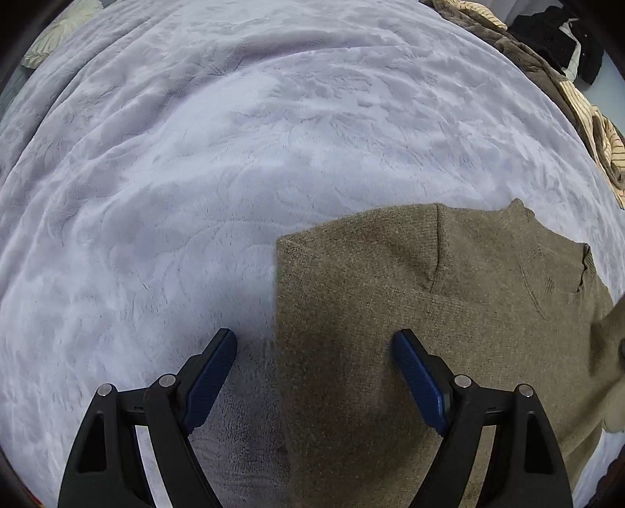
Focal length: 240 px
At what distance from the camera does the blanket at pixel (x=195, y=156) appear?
approximately 14.1 cm
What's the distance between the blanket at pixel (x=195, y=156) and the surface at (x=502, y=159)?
approximately 25.4 cm
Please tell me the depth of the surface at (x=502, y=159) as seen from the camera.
approximately 15.4 cm
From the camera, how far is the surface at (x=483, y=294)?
approximately 11.9 cm
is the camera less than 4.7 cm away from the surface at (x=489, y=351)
no
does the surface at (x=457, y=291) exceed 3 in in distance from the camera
yes
